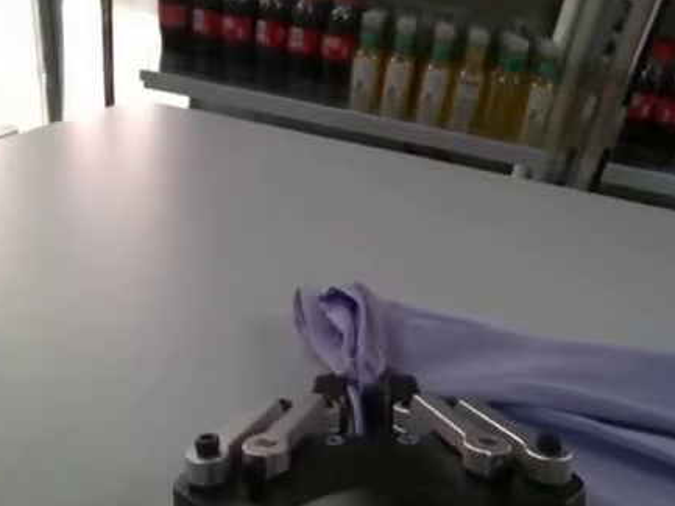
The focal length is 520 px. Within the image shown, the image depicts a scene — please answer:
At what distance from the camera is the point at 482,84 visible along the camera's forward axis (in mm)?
950

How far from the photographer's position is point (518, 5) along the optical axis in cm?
99.5

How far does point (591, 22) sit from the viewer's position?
90.3 cm

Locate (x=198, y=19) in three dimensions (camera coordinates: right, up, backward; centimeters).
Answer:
(-27.3, 45.9, -101.5)

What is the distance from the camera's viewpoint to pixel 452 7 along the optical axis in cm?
100.5

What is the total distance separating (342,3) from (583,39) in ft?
1.441

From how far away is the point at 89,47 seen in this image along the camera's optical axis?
69.97 inches

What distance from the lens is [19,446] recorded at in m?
0.240

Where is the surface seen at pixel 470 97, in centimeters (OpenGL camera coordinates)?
(24.3, 28.6, -95.5)

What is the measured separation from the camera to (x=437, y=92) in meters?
0.967

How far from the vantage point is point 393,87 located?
3.211 ft

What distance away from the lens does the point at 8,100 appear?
1909 millimetres

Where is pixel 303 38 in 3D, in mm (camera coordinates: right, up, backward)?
(-67, 414, -1000)
